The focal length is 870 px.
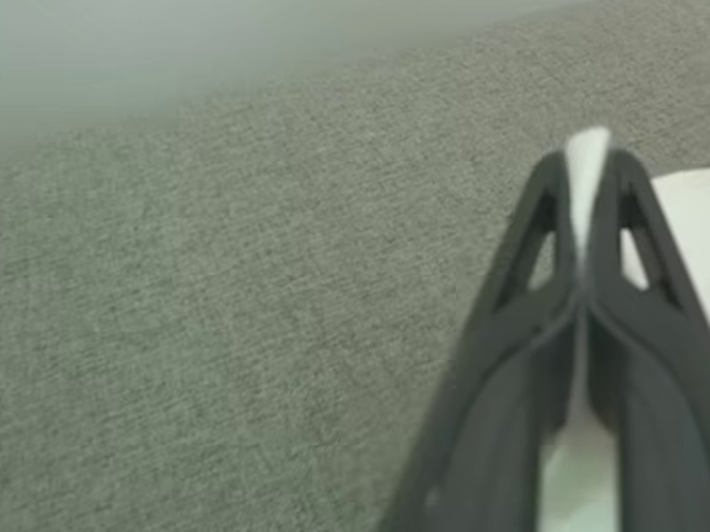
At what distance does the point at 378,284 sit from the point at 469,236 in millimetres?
25

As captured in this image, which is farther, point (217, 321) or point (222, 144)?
point (222, 144)

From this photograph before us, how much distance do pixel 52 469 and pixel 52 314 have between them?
0.04 m

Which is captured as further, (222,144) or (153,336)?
(222,144)

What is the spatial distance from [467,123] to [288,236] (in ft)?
0.21

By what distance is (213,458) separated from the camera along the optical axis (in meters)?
0.17

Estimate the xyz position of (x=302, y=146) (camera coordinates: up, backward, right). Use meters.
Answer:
(0.032, -0.234, -0.013)

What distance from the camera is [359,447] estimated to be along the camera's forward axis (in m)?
0.17

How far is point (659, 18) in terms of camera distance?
27.7cm

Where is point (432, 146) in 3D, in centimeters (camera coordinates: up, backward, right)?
(3.2, -23.0, 2.1)

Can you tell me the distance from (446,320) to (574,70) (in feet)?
0.36

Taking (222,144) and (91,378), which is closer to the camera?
(91,378)

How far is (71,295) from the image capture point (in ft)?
0.66

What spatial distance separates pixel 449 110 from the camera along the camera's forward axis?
243 mm

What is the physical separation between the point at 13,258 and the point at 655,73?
0.18 meters

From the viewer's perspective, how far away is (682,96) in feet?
0.79

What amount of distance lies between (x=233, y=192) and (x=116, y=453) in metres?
0.07

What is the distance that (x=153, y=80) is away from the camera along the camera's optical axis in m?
0.41

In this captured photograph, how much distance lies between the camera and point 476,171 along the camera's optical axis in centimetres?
22.2

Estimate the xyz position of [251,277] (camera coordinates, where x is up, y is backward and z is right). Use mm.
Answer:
(-2, -201, -22)

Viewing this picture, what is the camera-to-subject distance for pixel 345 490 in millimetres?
163
